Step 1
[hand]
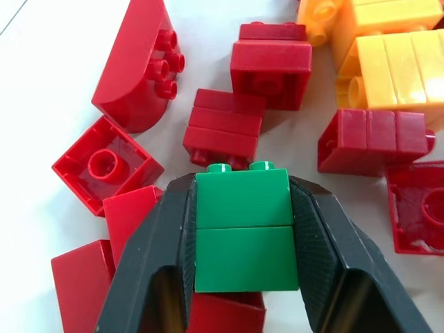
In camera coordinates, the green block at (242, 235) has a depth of 85 millimetres.
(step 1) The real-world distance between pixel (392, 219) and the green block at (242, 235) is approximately 56 millimetres.
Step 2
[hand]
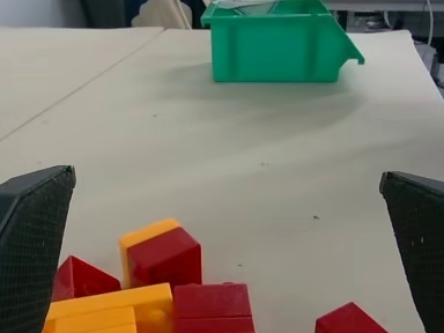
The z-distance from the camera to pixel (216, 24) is 496 millimetres.
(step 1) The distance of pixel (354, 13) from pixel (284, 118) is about 49 millimetres.
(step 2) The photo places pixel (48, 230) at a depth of 85 millimetres.
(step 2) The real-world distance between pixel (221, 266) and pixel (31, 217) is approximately 188 millimetres.
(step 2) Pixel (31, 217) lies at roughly 77 millimetres from the camera.
